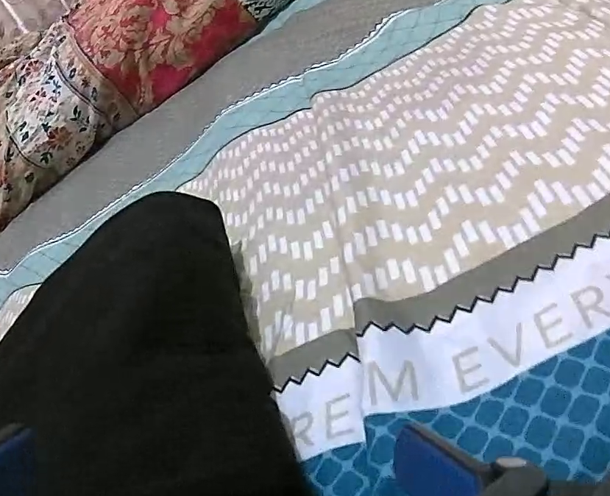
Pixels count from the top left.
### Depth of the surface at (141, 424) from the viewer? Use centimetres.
19.1 centimetres.

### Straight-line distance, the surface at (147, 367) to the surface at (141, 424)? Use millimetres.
26 millimetres.

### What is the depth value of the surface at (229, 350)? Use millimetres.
231 millimetres.

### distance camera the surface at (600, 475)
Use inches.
5.4 inches.

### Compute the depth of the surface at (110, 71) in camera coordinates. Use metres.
0.701 metres.

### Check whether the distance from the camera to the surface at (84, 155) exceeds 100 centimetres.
No.

